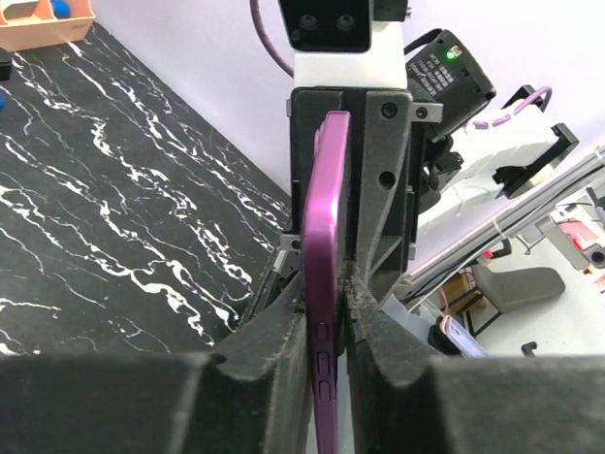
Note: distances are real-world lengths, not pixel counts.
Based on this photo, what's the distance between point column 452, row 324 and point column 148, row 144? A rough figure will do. approx 27 in
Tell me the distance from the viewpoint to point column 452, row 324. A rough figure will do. It's roughly 34 in from the lens.
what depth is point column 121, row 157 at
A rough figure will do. Looks like 22 in.
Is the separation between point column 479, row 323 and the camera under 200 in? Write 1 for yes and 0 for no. 1
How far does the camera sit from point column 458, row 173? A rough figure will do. It's 16 in away.
